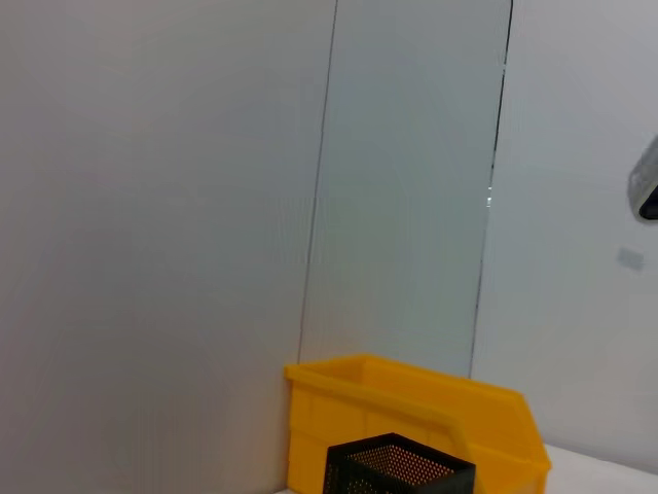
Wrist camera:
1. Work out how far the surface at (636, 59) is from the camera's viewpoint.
83.4 cm
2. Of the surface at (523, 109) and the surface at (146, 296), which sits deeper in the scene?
the surface at (523, 109)
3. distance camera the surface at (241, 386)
55.8 cm
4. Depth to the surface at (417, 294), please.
79.5 cm
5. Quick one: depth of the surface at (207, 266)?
51.2 cm
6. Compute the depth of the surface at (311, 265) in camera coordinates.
61.9 cm
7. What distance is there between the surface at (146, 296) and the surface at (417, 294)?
41.3 cm
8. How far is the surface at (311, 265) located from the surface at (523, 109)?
47.2 cm
